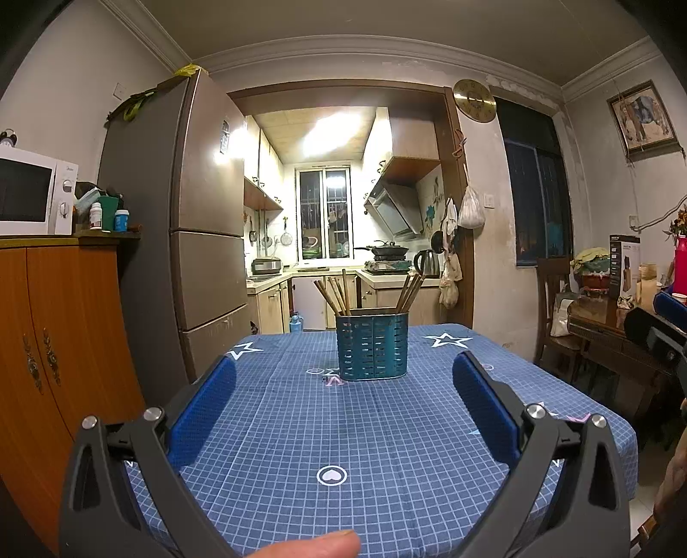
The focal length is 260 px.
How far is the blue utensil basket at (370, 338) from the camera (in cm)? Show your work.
Actual size ~ 14.4 cm
Edges: (337, 345), (407, 342)
Size in the image = sqrt((407 - 337)**2 + (345 - 342)**2) = 70 px
Distance = focal length * actual size / size in the image = 260 * 14.4 / 70 = 53.5 cm
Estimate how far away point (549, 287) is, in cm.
147.7
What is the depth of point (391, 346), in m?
0.52
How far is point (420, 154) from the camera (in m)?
1.68
